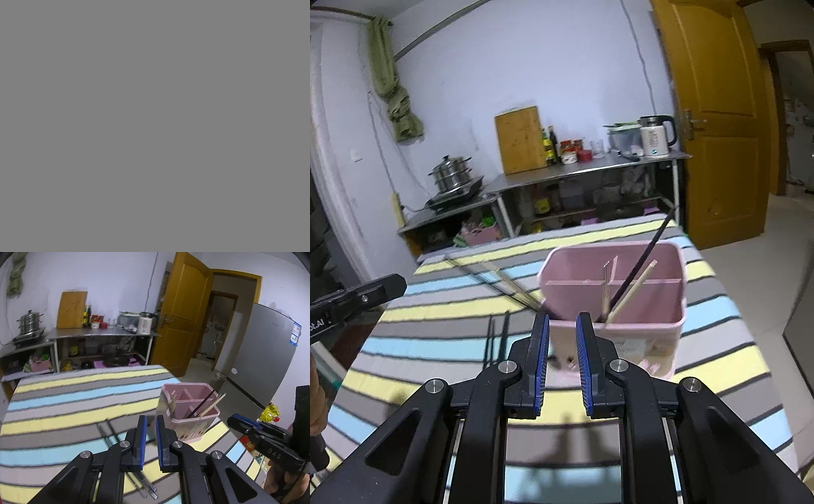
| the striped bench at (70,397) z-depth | 1.2 ft |
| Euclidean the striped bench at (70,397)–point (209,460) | 1.5 ft |
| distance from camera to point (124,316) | 4.4 ft |
